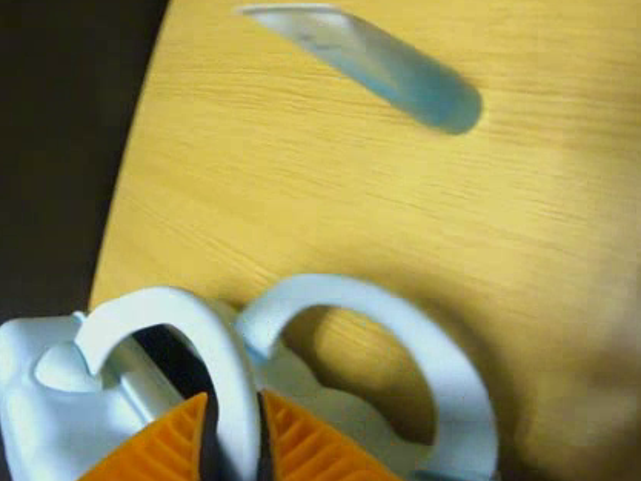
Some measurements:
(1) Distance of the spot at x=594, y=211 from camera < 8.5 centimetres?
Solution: No
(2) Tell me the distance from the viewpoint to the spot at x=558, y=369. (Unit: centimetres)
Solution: 20.7 centimetres
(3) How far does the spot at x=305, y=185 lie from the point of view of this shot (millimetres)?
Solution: 323 millimetres
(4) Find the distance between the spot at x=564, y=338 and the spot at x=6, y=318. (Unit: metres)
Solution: 0.486 metres
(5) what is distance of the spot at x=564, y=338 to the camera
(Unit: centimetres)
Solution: 20.7 centimetres
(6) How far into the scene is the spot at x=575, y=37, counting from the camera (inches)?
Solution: 8.2 inches
